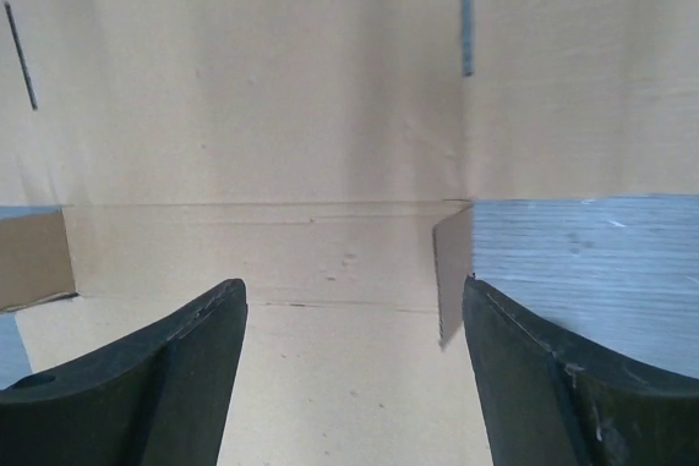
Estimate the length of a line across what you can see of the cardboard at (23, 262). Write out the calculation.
Real size ≈ 5.4 cm
Endpoints: (16, 217), (31, 304)
Size in pixels = √((31 − 16)² + (304 − 217)²) = 88 px
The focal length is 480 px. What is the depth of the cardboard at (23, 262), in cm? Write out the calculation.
Distance from the camera = focal length × real size ÷ size in pixels = 480 × 5.4 ÷ 88 = 29.5 cm
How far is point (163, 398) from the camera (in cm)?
8.8
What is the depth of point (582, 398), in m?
0.07
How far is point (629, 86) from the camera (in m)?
0.21
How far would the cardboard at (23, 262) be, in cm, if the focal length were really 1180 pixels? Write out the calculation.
Distance from the camera = focal length × real size ÷ size in pixels = 1180 × 5.4 ÷ 88 = 72.4 cm
